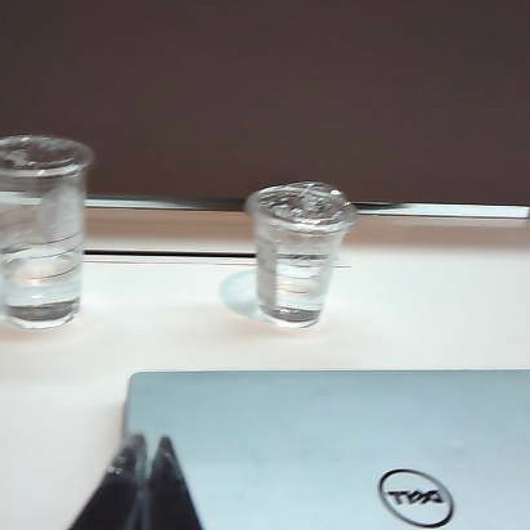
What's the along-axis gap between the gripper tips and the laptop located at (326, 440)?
About 192 millimeters.

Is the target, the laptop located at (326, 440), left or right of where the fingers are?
Right.

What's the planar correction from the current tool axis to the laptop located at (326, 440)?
82 millimeters right, 219 millimeters down.

